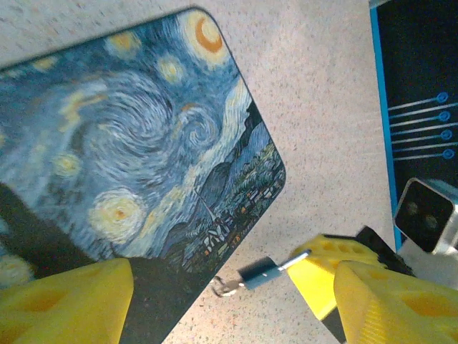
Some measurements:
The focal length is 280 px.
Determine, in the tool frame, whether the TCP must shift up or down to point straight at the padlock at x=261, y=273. Move down.
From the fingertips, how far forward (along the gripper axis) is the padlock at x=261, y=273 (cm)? About 6.5 cm along the axis.
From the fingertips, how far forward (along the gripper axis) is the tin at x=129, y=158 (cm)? About 4.6 cm along the axis.
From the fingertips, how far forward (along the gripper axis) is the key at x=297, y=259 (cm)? About 6.9 cm along the axis.
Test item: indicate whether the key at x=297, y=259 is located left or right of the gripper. That's right.
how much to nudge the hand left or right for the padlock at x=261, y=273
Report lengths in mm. For the padlock at x=261, y=273: 19 mm right.
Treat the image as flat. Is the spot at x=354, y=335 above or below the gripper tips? In the image, the spot at x=354, y=335 is below the gripper tips.
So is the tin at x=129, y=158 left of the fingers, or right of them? It's left for the tin at x=129, y=158.
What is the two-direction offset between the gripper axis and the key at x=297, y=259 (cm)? You'd move 4.2 cm right and 6.1 cm down.
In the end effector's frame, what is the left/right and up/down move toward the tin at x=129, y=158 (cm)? You'd move 4.7 cm left and 2.2 cm up.
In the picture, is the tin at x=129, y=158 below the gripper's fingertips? No.
